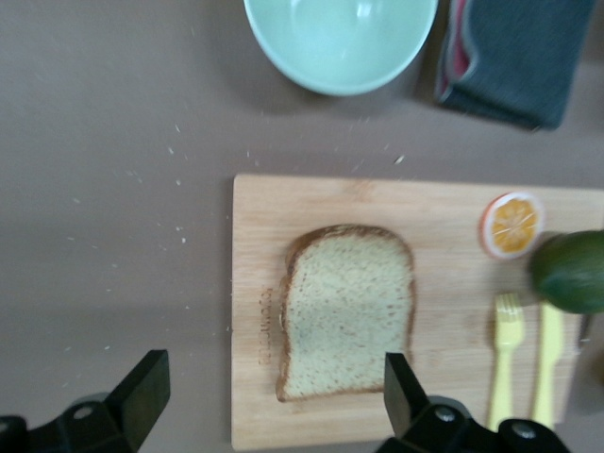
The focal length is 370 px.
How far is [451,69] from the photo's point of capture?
26.2 centimetres

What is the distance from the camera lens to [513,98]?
271 millimetres

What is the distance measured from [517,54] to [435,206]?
5.03 inches

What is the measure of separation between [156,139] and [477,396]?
36.2 cm

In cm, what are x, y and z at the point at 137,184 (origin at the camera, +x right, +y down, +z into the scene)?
(-12.4, -3.2, 27.1)

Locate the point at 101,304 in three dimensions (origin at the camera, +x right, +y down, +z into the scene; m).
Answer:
(-0.159, 0.060, 0.284)

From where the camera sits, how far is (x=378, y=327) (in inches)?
12.04

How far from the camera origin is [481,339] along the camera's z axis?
33.0cm

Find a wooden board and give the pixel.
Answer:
(444, 212)

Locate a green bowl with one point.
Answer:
(340, 39)

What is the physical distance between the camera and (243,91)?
0.269m

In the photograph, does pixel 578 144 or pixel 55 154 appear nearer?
pixel 55 154

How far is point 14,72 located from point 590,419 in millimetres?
606

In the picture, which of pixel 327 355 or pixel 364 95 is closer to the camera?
pixel 364 95

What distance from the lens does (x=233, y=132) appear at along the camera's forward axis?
274 mm

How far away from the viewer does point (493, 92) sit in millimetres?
263

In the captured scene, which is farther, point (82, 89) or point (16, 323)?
point (16, 323)

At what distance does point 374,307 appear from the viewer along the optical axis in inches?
11.85

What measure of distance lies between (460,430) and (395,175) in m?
0.228

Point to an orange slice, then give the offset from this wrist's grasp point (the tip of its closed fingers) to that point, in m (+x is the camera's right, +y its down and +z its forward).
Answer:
(511, 226), offset (0.186, -0.061, 0.142)
